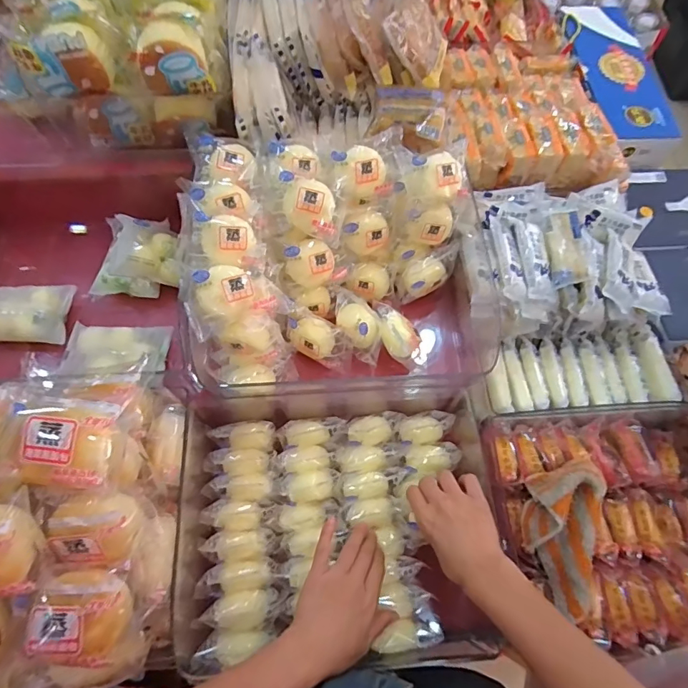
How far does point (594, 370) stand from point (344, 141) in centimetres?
47.4

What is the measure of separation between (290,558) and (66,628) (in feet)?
0.780

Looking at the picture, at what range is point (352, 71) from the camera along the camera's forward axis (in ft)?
2.172

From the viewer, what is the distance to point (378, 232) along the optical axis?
0.575 meters

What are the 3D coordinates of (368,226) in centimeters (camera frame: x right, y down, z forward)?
(3.1, -14.8, 56.7)

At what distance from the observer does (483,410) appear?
55.1 centimetres

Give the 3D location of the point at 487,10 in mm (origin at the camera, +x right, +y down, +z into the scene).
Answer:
(277, -644, 872)

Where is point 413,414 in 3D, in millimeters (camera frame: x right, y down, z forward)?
(92, 94, 600)

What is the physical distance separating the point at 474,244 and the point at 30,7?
58.3 centimetres

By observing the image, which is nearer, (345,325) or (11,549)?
(11,549)

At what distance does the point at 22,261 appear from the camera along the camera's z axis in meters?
0.678

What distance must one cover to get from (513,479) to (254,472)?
309 mm

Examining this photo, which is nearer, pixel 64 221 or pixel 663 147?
pixel 64 221

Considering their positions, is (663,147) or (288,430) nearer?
(288,430)

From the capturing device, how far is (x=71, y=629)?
0.372 meters

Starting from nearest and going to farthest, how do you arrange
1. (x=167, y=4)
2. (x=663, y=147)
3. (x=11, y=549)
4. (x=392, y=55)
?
(x=11, y=549)
(x=167, y=4)
(x=392, y=55)
(x=663, y=147)

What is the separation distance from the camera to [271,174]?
518 mm

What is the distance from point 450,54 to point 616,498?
69.9 centimetres

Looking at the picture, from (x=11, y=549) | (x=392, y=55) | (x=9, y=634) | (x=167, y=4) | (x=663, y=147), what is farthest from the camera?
(x=663, y=147)

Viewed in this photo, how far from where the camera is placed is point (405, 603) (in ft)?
1.689

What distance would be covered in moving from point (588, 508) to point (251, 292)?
0.405 meters

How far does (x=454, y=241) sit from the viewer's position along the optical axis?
60.3cm

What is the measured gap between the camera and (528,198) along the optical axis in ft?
2.065
